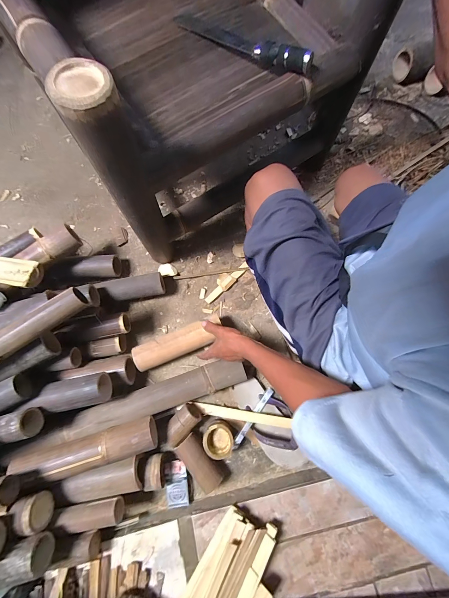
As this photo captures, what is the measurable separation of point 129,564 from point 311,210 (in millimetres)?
832

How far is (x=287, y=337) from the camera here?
550 mm

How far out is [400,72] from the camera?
0.892m

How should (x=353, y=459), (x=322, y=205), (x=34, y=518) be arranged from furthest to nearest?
(x=322, y=205)
(x=34, y=518)
(x=353, y=459)

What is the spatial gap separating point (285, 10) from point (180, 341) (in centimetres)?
77.3

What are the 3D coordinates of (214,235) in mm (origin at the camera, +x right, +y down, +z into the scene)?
(-31, -201, 789)

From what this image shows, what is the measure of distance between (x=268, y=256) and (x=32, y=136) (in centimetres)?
94.5

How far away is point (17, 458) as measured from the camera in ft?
1.746

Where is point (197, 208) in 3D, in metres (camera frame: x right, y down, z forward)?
(-0.073, -0.242, 0.667)

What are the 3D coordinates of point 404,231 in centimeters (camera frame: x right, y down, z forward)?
(21.6, -8.2, 30.1)

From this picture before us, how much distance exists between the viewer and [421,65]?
873 millimetres

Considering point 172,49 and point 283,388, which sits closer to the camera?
point 283,388

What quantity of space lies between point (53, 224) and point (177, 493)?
851 millimetres

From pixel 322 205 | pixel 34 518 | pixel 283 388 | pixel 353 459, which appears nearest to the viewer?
pixel 353 459

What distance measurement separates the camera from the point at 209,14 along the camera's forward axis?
534 mm

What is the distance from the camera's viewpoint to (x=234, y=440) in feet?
1.932

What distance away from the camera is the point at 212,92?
503 millimetres

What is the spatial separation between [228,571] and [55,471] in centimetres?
40.8

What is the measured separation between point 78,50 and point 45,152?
48.5cm

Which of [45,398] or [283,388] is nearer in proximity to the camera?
[283,388]

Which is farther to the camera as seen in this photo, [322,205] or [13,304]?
[322,205]

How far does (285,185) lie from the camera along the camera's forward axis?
0.490 metres

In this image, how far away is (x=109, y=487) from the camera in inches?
21.97
